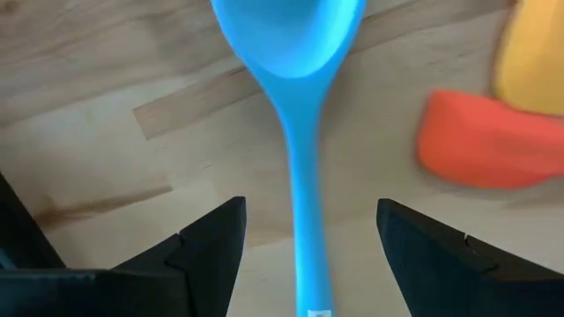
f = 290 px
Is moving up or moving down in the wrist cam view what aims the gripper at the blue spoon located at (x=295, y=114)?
Go up to aim at the blue spoon located at (x=295, y=114).
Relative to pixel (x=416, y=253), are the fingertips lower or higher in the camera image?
In the camera image, the fingertips appear higher than pixel (x=416, y=253).
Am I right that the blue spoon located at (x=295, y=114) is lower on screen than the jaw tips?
No.
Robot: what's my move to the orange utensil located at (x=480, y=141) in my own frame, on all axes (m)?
Travel 0.079 meters right, 0.020 meters up and 0.027 meters forward.
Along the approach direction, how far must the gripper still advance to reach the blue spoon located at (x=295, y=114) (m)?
Approx. 0.020 meters.
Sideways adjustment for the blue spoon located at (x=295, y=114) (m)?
0.005 meters left, roughly.
